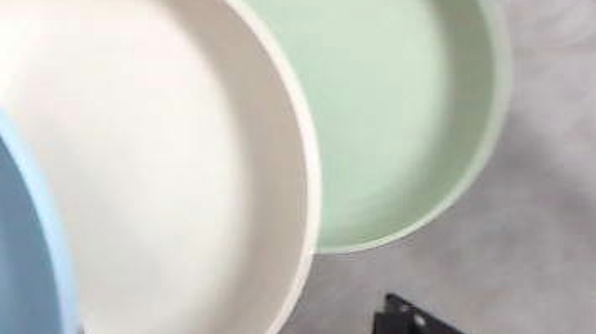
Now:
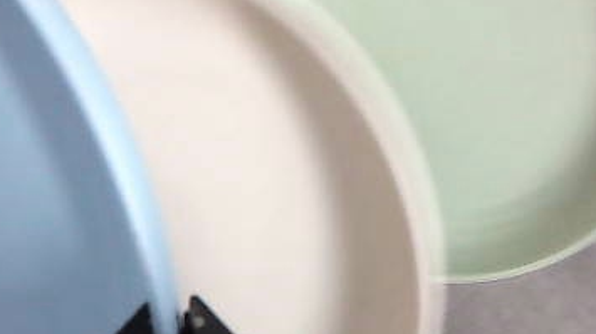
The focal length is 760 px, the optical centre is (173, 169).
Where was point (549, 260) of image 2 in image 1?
[401, 231]
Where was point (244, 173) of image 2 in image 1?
[164, 126]
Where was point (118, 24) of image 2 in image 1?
[69, 12]
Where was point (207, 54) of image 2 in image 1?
[137, 32]
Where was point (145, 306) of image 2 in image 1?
on the gripper
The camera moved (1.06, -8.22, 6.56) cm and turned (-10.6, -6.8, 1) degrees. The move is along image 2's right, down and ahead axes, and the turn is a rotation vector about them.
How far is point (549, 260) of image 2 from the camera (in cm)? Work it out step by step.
In image 1: (401, 231)
Lens distortion: small
Without the rotation = (401, 231) rotated by (10.6, 6.8, -1) degrees = (504, 84)
Disparity in y = 84 - 260 = -176 px
Pixels from centre = 84 - 169 = -85 px
Depth = (focal length · move down - pixels from centre · move ahead) / disparity = (760 · (-8.22) - (-85) · 6.56) / (-176) = (-6247.2 - (-557.6)) / (-176) = -5689.6 / (-176) = 32.3 cm
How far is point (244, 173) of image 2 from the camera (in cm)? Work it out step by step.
In image 1: (164, 126)
Lens distortion: small
Without the rotation = (164, 126) rotated by (10.6, 6.8, -1) degrees = (254, -20)
Disparity in y = -20 - 173 = -193 px
Pixels from centre = -20 - 169 = -189 px
Depth = (focal length · move down - pixels from centre · move ahead) / disparity = (760 · (-8.22) - (-189) · 6.56) / (-193) = (-6247.2 - (-1239.84)) / (-193) = -5007.36 / (-193) = 25.9 cm
